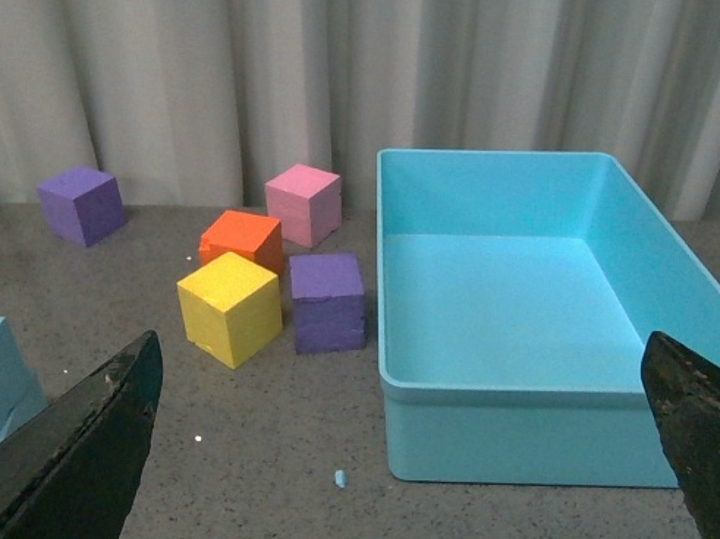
What's the approach distance from the fingertips to the block at (232, 312)? Answer in mm. -> 276 mm.
Is the block at (232, 312) left or right of the robot hand? -> Left.
